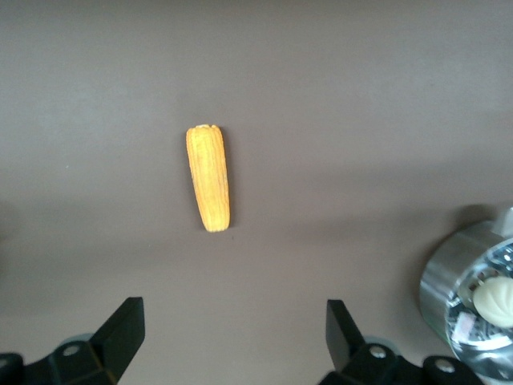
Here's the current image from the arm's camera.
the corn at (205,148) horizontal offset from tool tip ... left: 5.9 cm
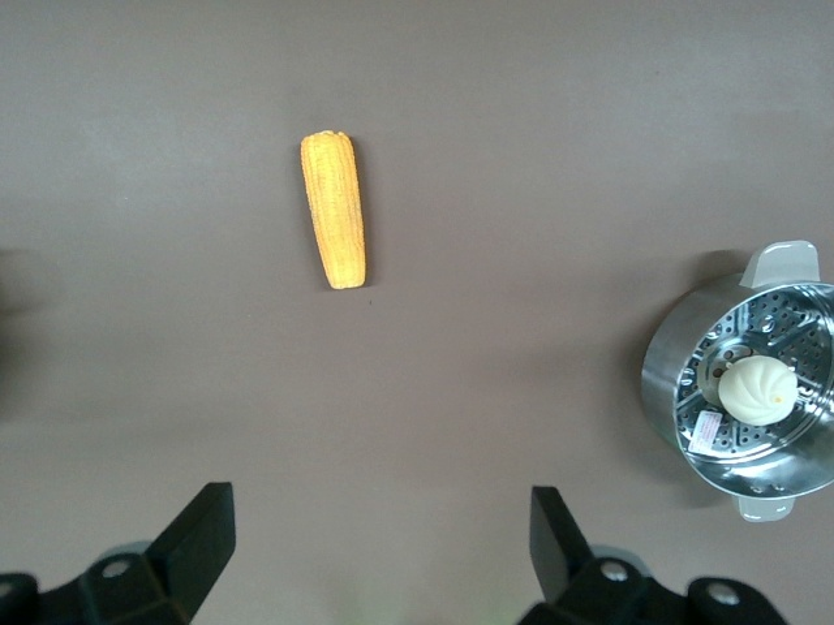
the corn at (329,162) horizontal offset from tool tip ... left: 7.3 cm
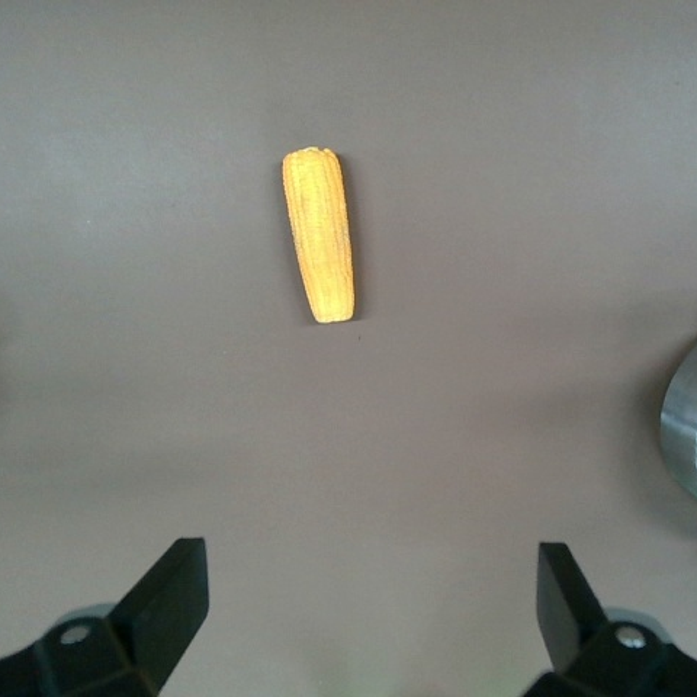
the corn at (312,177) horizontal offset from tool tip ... left: 7.3 cm
